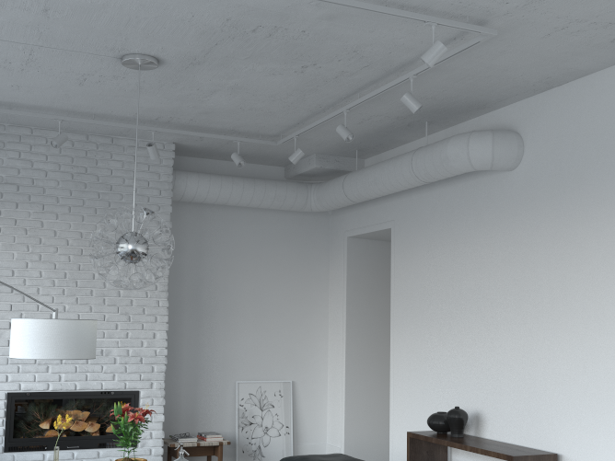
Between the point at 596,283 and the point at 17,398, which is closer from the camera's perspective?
the point at 596,283

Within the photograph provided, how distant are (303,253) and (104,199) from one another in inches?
94.6

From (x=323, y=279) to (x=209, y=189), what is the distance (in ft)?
5.85

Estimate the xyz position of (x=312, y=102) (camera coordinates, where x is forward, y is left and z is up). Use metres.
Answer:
(6.47, -0.04, 1.01)

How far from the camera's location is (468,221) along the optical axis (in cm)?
683

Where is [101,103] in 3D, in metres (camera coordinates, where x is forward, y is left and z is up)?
(6.62, 1.66, 1.03)

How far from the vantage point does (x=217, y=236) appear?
8.66m

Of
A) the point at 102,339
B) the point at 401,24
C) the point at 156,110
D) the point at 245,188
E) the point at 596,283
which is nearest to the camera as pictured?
the point at 401,24

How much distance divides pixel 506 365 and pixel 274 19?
3199 millimetres

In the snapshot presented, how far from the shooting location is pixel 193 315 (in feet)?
27.8

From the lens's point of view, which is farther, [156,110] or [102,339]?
[102,339]

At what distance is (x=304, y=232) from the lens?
909cm

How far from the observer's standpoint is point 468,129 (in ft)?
22.7

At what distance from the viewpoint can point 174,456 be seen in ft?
25.7

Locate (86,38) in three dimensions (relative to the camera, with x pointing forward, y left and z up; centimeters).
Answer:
(512, 138, 120)

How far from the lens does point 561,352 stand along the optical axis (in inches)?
225

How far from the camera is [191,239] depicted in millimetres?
8530

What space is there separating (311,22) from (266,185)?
3.75 metres

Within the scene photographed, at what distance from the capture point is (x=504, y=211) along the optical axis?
640 centimetres

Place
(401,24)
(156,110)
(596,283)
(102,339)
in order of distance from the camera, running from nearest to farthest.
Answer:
(401,24)
(596,283)
(156,110)
(102,339)

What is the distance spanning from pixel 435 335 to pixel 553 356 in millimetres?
1520

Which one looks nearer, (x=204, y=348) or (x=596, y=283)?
(x=596, y=283)

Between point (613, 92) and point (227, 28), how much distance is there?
2.58 m
